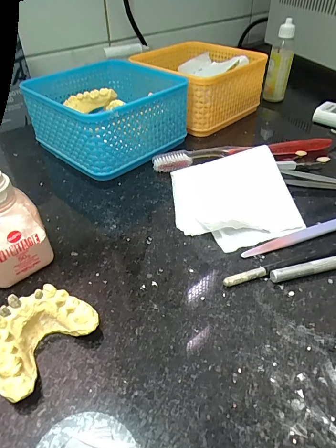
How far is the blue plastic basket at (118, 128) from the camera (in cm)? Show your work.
Endpoints: (19, 88), (188, 88)
Physical size ~ 17.9 cm
Size in the image = 188 - 19 = 169 px
Focal length ~ 310 px
Distance from the camera = focal length * physical size / size in the image = 310 * 17.9 / 169 = 32.8 cm
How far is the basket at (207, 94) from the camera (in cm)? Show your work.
Endpoints: (129, 60), (267, 60)
Physical size ~ 17.6 cm
Size in the image = 267 - 129 = 138 px
Distance from the camera = focal length * physical size / size in the image = 310 * 17.6 / 138 = 39.5 cm
